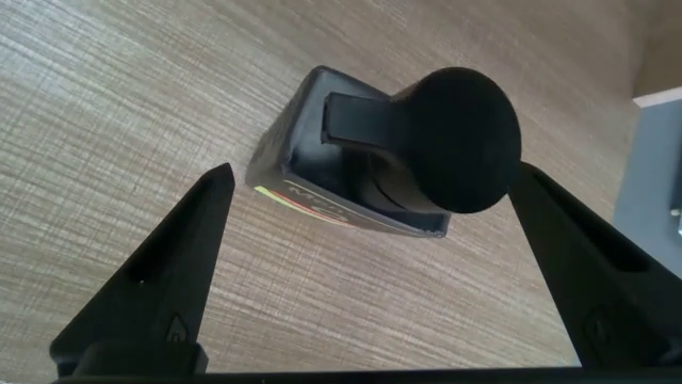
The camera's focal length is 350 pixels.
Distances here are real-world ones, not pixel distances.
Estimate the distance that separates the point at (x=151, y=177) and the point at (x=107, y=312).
12.4 cm
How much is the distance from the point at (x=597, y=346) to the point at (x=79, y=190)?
20.5 cm
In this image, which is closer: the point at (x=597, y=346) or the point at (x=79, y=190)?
the point at (x=597, y=346)
